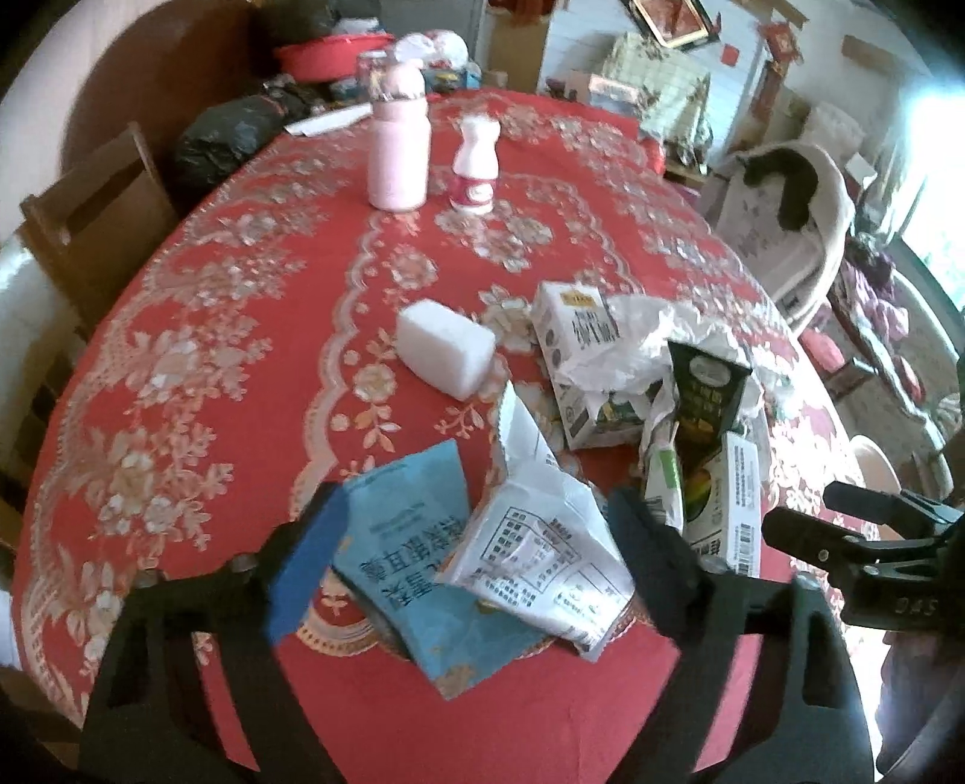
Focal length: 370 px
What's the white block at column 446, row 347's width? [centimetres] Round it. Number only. 6
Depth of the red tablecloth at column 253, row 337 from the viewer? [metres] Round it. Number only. 0.24
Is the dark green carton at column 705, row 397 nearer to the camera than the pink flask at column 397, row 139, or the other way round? dark green carton
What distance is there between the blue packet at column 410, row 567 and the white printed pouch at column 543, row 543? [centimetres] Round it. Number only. 7
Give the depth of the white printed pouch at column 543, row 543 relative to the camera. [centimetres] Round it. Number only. 12
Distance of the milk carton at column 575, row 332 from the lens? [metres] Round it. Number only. 0.22
